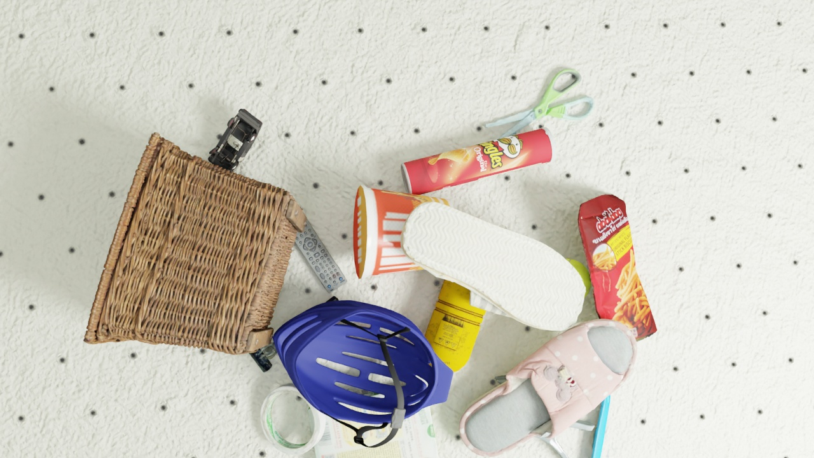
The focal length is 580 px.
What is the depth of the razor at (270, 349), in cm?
81.6
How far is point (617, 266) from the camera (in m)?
0.795
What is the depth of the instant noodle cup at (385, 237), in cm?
79.0
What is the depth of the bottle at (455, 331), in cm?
81.2
